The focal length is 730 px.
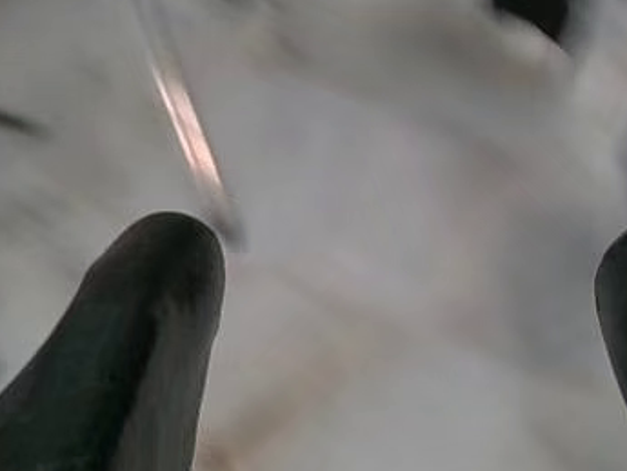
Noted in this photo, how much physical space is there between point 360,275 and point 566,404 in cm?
26.7

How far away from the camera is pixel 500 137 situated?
2.883 feet

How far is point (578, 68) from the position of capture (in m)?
0.89

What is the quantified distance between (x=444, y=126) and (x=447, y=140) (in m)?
0.02

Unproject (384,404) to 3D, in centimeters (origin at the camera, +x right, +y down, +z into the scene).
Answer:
(7.8, 18.3, 78.2)

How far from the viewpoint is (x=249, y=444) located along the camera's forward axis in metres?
0.80

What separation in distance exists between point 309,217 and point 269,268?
81 mm

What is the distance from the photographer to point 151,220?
101mm

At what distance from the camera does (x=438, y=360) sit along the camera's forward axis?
785mm

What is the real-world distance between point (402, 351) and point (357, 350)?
51 millimetres

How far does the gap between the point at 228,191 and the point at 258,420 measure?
31.0cm

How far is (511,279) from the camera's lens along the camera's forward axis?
798 millimetres

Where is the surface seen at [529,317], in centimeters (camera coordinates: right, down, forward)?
(23.6, 9.0, 77.6)

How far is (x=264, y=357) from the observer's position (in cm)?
83.9

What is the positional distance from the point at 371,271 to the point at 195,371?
2.497 ft

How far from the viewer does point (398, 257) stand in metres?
0.84

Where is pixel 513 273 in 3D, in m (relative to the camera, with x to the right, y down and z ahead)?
(0.225, 0.044, 0.799)

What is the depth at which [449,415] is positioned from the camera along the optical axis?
0.76 meters
